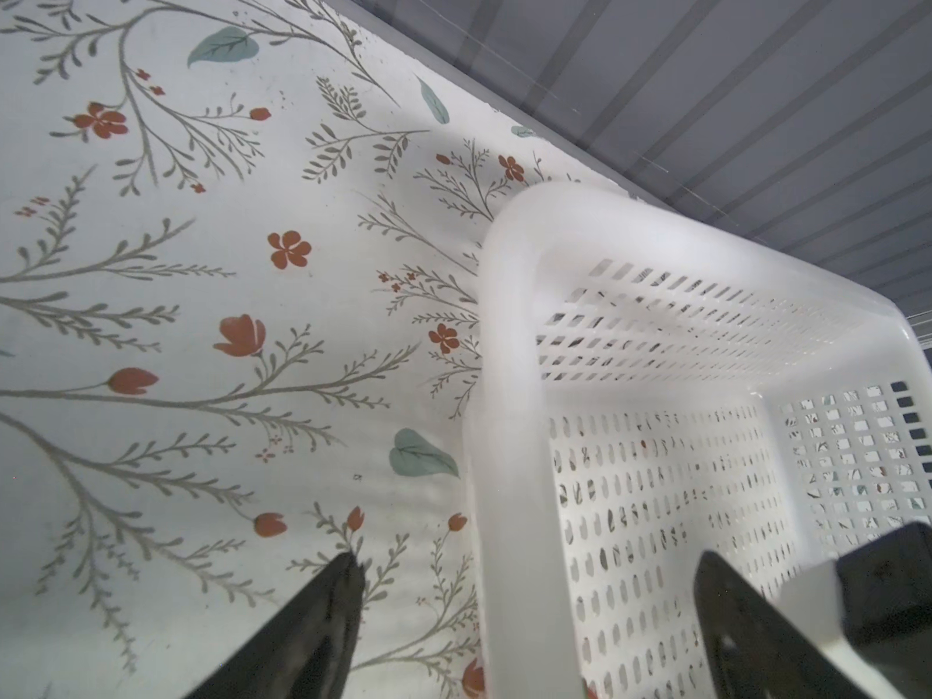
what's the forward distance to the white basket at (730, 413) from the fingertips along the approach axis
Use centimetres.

Approximately 18.9 centimetres.

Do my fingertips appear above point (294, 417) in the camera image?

No.

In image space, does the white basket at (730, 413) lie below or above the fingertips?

Above.

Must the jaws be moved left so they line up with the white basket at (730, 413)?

No.

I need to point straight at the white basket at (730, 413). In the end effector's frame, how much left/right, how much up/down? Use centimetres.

Right 15.9 centimetres; down 9.2 centimetres.

